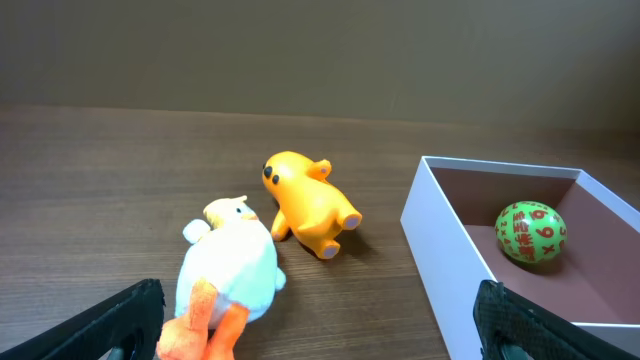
Of right or left, which half of the picture contains the green ball?
a: right
b: left
a
Should a gripper that must stay clear of the orange toy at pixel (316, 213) avoid moving left from the green ball, as seen by the camera?
a: no
b: yes
b
